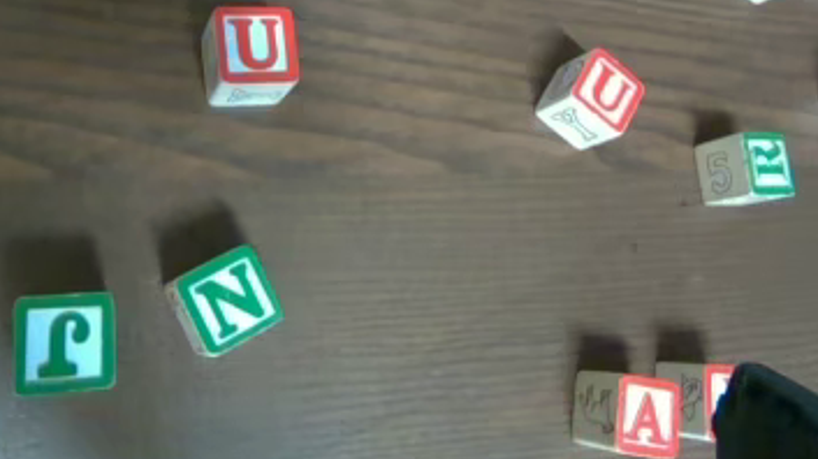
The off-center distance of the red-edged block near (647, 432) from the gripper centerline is 4.8 inches to the right.
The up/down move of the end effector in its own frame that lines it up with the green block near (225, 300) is 3.5 inches down.
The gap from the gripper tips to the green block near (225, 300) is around 6.6 inches.
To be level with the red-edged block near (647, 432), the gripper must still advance 5.8 inches.
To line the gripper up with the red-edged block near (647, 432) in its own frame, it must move 6.4 inches down.
